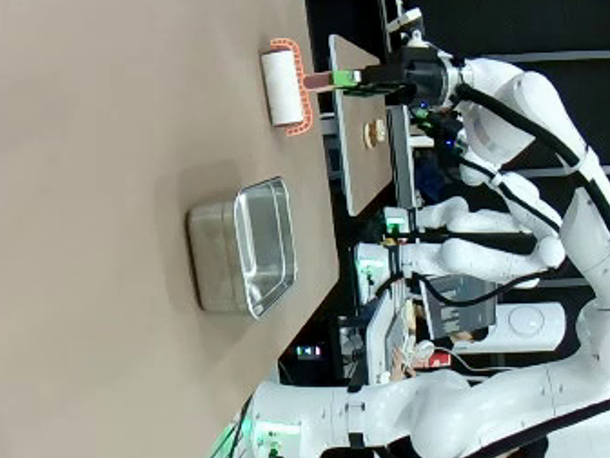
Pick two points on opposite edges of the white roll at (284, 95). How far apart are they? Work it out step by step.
Physical span ≈ 10.4 cm
Edge pixels: (277, 52), (290, 124)
Span in the image = sqrt((290 - 277)^2 + (124 - 52)^2) = 73 px
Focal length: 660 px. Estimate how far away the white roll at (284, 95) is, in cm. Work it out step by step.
Distance from the camera = focal length * physical span / span in the image = 660 * 10.4 / 73 = 94.0 cm
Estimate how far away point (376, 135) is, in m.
2.70
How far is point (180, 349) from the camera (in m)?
0.60
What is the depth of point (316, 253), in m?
1.11
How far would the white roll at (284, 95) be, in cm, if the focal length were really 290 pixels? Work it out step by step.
Distance from the camera = focal length * physical span / span in the image = 290 * 10.4 / 73 = 41.3 cm
